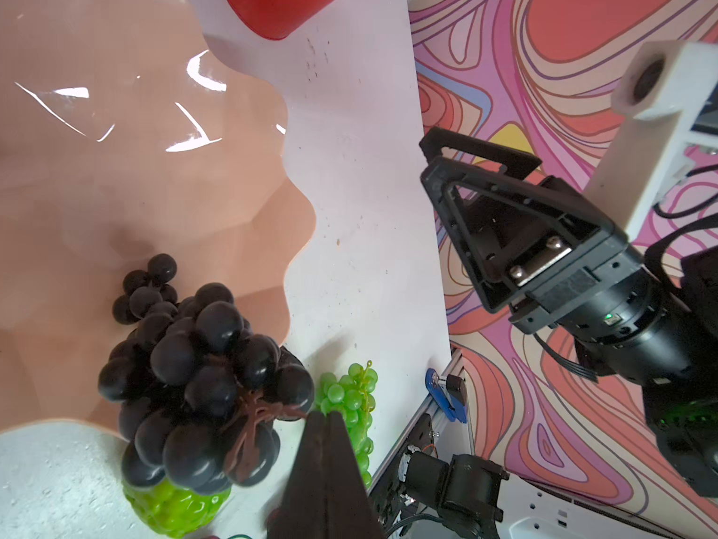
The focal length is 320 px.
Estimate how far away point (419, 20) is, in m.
0.635
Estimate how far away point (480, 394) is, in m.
0.738
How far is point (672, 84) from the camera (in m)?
0.144
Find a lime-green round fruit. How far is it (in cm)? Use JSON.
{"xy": [173, 510], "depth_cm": 19.0}
